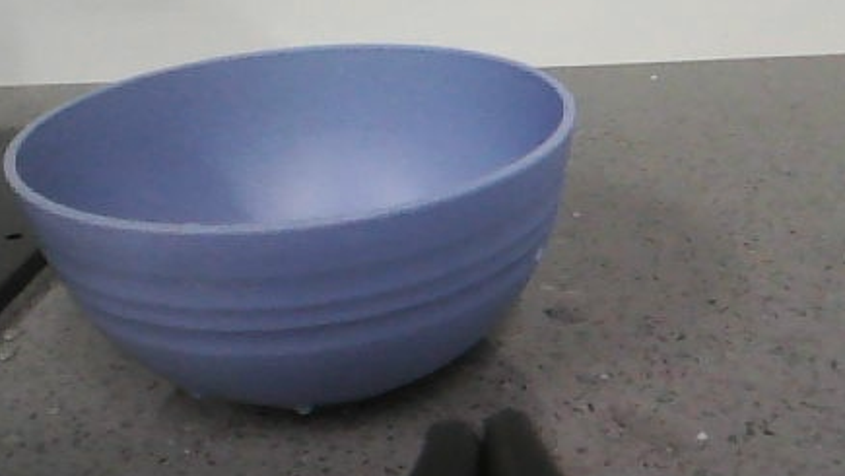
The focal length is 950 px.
Edge to edge, the light blue bowl spans 12.0 centimeters.
